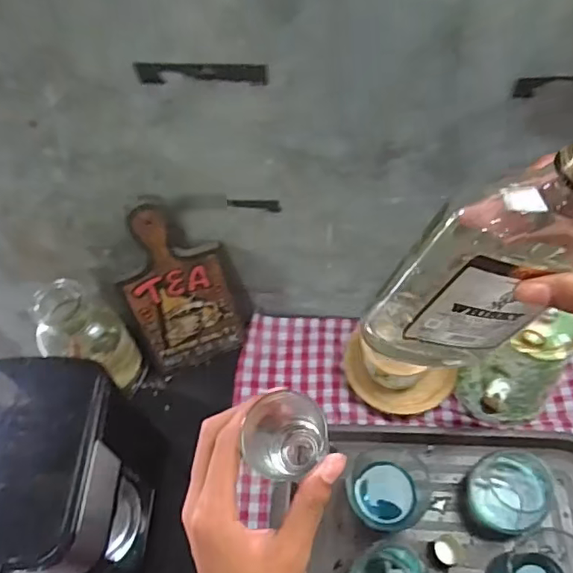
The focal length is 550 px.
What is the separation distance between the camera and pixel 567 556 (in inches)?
25.65

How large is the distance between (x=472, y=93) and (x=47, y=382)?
492mm

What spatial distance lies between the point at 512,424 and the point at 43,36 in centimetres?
72.3

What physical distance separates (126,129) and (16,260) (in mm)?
356

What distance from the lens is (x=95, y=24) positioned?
0.473 m

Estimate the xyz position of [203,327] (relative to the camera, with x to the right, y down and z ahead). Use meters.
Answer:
(-0.120, 0.059, 0.790)

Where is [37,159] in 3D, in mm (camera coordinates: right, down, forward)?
(-278, -142, 613)

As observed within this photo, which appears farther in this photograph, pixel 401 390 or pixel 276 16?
pixel 401 390

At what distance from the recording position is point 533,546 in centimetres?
66.6

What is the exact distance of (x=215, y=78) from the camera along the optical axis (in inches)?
19.67

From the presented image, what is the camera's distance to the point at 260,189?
634 mm

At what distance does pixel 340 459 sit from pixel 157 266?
46.8cm

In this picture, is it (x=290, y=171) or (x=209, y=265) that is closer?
(x=290, y=171)

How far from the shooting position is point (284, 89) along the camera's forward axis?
1.670 feet

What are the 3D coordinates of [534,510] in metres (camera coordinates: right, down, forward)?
(0.294, 0.266, 0.650)

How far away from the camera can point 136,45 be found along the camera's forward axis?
484 mm

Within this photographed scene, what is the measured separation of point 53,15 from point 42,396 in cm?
35.0

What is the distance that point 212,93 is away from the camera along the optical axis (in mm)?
516

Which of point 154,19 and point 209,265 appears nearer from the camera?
point 154,19

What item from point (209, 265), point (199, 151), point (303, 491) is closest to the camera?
point (303, 491)

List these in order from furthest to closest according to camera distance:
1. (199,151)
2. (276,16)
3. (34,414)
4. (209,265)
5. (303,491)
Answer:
(209,265) > (199,151) > (34,414) > (276,16) > (303,491)

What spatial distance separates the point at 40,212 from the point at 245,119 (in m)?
0.311

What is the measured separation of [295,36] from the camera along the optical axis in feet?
1.511
